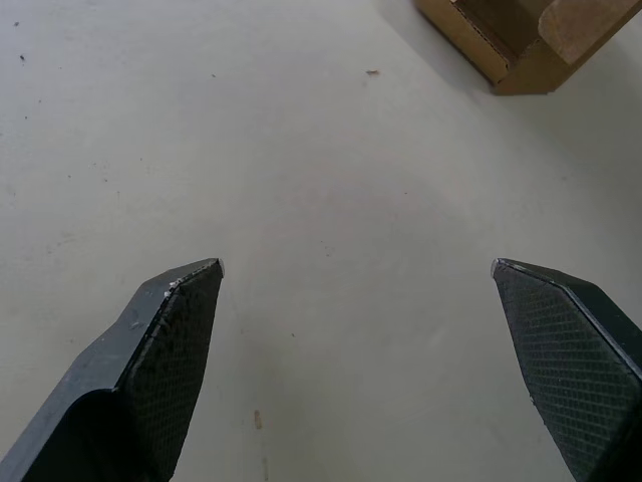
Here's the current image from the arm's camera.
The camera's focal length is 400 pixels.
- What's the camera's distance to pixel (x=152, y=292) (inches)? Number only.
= 2.8
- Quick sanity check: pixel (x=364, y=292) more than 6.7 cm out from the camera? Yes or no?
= Yes
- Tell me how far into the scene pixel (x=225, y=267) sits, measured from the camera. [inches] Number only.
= 4.4
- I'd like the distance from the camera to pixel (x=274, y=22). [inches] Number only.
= 6.0
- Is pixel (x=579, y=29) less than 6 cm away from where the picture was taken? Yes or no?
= No
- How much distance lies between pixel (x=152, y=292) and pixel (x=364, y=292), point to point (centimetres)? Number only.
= 6.4
